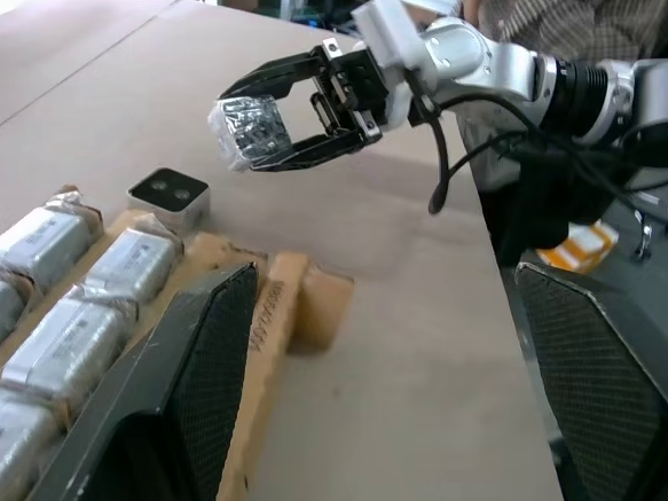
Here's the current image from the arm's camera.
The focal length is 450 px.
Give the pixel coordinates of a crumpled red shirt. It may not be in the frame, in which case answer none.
none

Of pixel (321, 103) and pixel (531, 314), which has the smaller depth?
pixel (531, 314)

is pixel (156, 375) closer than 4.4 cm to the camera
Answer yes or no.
No

